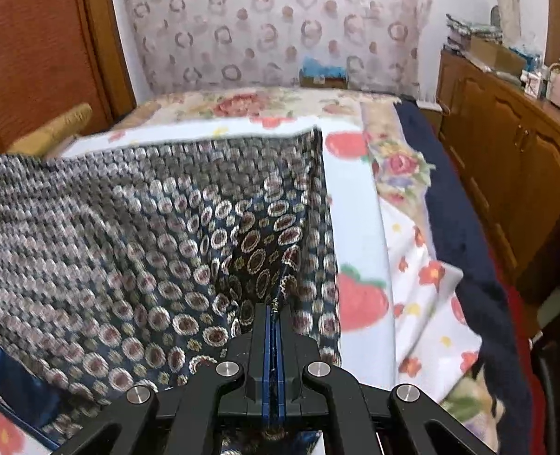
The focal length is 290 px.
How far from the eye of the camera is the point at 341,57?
5.550 feet

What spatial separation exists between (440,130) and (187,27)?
1848 millimetres

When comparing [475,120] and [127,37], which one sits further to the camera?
[127,37]

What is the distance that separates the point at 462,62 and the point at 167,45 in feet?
6.401

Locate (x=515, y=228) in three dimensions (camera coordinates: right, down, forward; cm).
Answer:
(97.4, -0.8, 89.5)

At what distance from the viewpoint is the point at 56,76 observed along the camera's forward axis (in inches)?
33.92

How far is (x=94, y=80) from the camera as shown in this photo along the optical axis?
1.142 m

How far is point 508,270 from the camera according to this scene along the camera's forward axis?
0.929 meters

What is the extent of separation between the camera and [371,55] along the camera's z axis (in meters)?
1.650

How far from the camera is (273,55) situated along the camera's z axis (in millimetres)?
1737

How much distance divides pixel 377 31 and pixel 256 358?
2091mm

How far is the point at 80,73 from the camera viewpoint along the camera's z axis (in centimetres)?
100.7

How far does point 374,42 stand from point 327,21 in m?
0.342

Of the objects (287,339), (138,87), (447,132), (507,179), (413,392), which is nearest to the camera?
(413,392)

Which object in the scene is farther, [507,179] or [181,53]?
[181,53]

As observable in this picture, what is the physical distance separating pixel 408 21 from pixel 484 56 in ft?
1.885

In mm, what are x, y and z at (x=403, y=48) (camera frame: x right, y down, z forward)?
(849, -1238, 1569)

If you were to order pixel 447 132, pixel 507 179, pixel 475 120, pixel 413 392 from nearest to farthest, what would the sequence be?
pixel 413 392 < pixel 507 179 < pixel 475 120 < pixel 447 132

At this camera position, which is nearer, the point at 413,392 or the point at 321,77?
the point at 413,392

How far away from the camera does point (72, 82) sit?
0.969 meters

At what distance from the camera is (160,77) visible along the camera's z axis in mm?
1860

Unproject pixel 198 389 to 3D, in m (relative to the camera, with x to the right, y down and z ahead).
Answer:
(-0.021, 0.042, 0.065)

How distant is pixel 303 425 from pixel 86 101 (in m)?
1.574
